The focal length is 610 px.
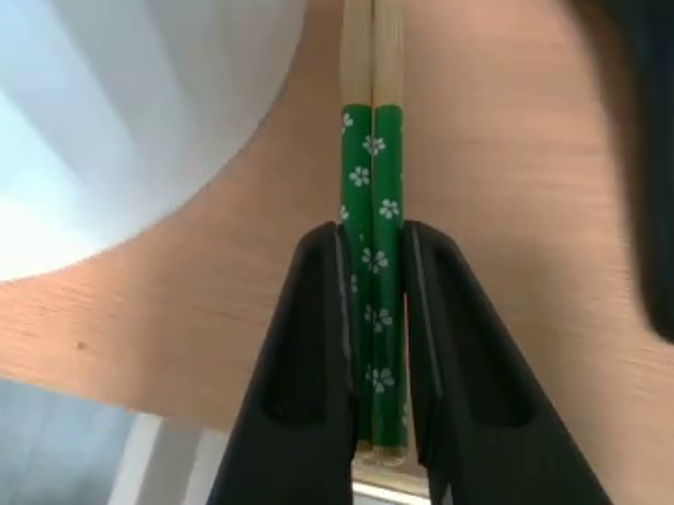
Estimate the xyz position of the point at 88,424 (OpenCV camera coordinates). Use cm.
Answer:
(-37.1, 25.7, 90.1)

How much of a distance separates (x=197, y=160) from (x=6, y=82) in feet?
0.20

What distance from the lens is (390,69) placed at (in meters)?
0.15

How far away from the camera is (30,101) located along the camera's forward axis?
4.25 inches

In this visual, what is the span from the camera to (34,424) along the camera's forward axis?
90.5 centimetres

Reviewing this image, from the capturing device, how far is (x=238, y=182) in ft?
0.57

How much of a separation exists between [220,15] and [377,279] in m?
0.07

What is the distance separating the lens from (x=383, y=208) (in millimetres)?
135

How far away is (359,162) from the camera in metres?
0.14

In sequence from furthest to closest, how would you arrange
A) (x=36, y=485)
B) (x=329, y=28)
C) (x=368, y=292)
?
(x=36, y=485), (x=329, y=28), (x=368, y=292)

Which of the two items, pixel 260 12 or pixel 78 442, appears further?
pixel 78 442

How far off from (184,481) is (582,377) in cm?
40.0

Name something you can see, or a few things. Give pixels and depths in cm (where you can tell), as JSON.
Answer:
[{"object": "black utensil", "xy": [650, 129]}, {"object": "holder", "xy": [17, 75], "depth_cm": 10.2}]

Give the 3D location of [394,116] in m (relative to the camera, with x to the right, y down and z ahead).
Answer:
(0.014, -0.032, 0.145)

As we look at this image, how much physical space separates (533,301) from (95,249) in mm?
121

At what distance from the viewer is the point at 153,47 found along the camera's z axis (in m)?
0.12

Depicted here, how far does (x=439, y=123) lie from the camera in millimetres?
186

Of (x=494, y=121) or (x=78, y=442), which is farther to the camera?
(x=78, y=442)
